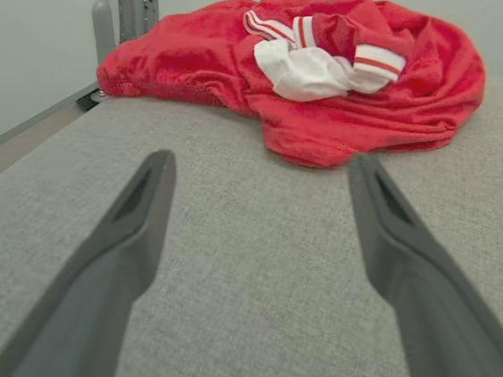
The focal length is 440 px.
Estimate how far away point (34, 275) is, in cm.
22.7
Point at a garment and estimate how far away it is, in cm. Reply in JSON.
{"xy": [431, 78], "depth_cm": 32.1}
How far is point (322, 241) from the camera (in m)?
0.248
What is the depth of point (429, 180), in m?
0.294
